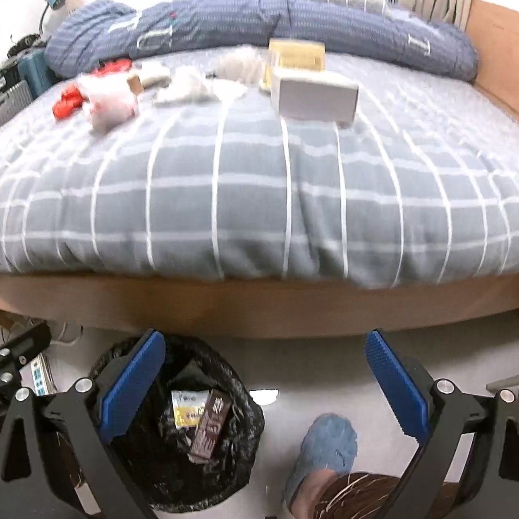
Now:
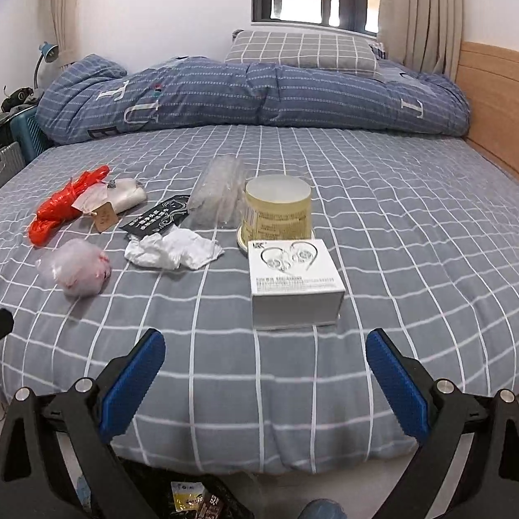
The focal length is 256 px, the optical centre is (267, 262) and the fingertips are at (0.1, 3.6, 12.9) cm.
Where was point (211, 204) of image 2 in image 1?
[235, 64]
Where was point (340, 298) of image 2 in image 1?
[354, 103]
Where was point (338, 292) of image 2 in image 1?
[353, 90]
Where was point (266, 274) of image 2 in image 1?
[290, 75]
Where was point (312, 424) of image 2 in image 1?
[341, 191]
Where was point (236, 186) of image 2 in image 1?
[256, 61]
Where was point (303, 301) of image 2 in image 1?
[323, 92]
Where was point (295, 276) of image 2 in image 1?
[315, 78]
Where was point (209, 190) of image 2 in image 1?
[233, 57]
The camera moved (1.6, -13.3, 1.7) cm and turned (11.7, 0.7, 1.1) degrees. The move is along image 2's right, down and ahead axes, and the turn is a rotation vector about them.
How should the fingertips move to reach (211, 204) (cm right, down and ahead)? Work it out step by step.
Match in image 1: (235, 64)
Lens distortion: too large to triangulate
Depth ≈ 28.9 cm
Right of the camera ≈ -6.6 cm
Down from the camera ≈ -6.9 cm
Offset = (right, down, depth) − fingertips = (-6.6, -6.9, 28.9) − (0.1, 3.6, 12.9) = (-6.7, -10.5, 16.0) cm
Between the fingers? no
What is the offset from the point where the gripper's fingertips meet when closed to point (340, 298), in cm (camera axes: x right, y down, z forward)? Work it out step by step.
Match in image 1: (354, 103)
Lens distortion: too large to triangulate
Depth ≈ 18.6 cm
Right of the camera ≈ 5.5 cm
Down from the camera ≈ 2.7 cm
Offset = (right, down, depth) − fingertips = (5.5, 2.7, 18.6) − (0.1, 3.6, 12.9) = (5.4, -0.9, 5.7) cm
Between the fingers? no
